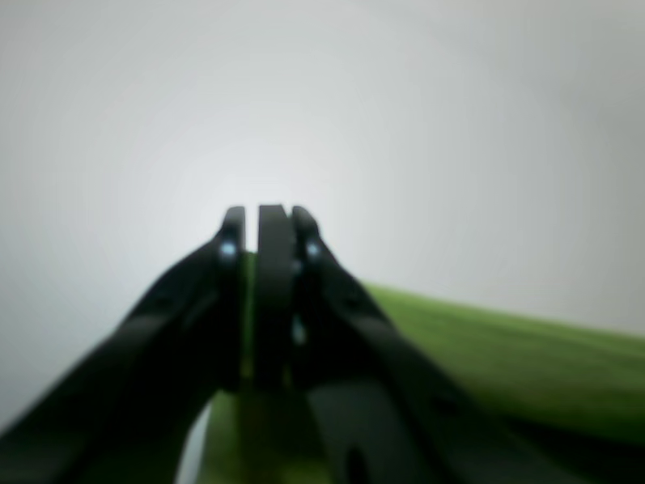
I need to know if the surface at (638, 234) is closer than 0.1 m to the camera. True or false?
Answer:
False
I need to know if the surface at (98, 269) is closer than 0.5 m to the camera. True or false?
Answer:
True
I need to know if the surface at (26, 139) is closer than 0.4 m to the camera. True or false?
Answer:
True
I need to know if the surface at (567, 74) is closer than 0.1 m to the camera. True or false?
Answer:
False
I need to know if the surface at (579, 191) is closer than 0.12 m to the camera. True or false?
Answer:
False
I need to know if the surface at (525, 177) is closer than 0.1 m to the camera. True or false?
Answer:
False
